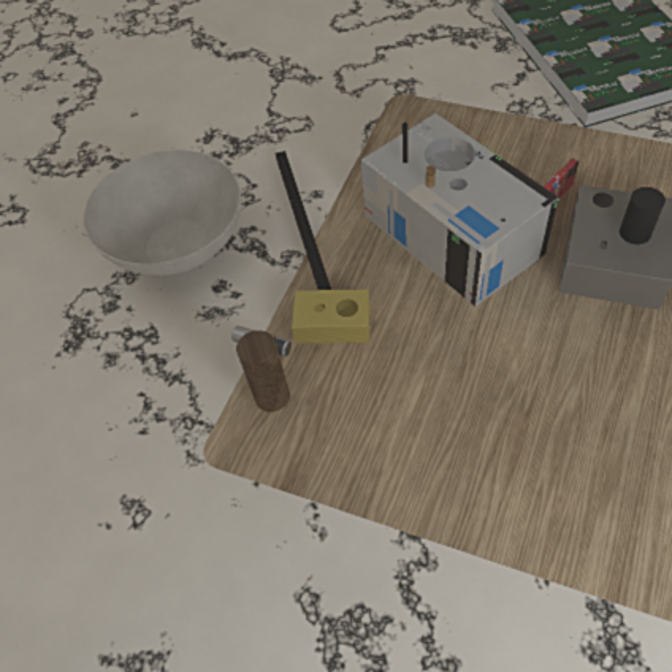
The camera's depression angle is 54°.
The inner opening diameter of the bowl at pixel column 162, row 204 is 14 cm.
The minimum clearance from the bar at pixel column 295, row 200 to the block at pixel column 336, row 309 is 1 cm.
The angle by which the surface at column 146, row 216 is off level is 40°.
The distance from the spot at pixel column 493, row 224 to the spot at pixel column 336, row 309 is 15 cm.
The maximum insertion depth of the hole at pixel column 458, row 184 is 1 cm.
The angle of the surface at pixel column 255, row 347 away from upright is 90°.
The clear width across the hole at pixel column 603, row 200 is 2 cm.
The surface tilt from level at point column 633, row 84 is 0°.
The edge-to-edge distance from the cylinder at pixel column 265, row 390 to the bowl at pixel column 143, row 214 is 11 cm.
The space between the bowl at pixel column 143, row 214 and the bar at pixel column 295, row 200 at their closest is 5 cm.
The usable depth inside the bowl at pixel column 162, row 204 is 5 cm.
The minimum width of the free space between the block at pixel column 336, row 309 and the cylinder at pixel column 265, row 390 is 4 cm.
